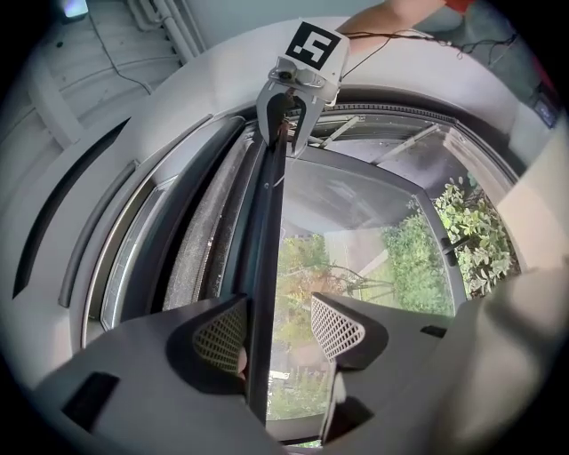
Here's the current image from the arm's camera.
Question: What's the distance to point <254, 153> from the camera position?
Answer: About 18.1 centimetres.

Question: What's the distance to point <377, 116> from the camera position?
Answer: About 28.9 centimetres.

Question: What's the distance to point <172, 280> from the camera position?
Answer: About 11.9 centimetres.

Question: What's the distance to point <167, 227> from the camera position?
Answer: About 13.7 centimetres.

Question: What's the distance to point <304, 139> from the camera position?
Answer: About 19.0 centimetres.

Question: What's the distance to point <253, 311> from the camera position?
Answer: About 9.0 centimetres.

